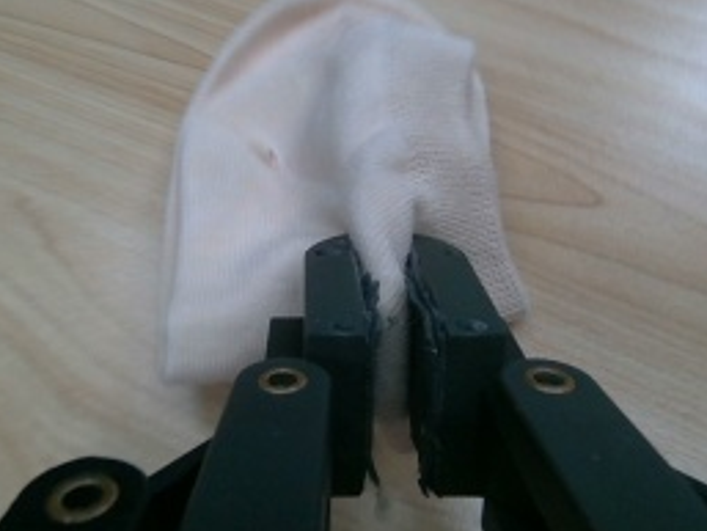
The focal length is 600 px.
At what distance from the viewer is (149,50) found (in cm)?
16.3

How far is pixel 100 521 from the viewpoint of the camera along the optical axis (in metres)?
0.054

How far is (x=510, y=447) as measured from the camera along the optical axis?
0.069m

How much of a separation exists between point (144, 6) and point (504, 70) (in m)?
0.105

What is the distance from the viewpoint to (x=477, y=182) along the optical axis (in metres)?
0.103

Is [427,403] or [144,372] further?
[144,372]

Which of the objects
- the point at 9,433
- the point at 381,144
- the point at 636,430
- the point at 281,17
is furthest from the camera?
the point at 281,17

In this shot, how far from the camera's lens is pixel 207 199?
0.104m

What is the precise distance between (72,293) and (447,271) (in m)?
0.087

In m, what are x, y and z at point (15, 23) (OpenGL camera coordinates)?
(-0.101, 0.072, -0.172)

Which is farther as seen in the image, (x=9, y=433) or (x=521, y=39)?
(x=521, y=39)

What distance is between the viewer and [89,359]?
123 mm

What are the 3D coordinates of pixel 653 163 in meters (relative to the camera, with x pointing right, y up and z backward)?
(0.068, 0.023, -0.137)

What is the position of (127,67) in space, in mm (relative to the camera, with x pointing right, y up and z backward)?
(-62, 54, -160)

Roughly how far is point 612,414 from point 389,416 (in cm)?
3.3

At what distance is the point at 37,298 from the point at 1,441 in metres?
0.031

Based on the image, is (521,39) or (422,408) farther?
(521,39)

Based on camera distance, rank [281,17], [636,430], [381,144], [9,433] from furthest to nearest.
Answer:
[281,17] > [9,433] > [381,144] > [636,430]

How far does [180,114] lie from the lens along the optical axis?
0.152 meters

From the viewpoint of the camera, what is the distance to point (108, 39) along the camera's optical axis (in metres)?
0.166

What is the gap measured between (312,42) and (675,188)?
3.37 inches

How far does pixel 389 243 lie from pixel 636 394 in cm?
5.9

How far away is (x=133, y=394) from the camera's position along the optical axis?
0.391 ft
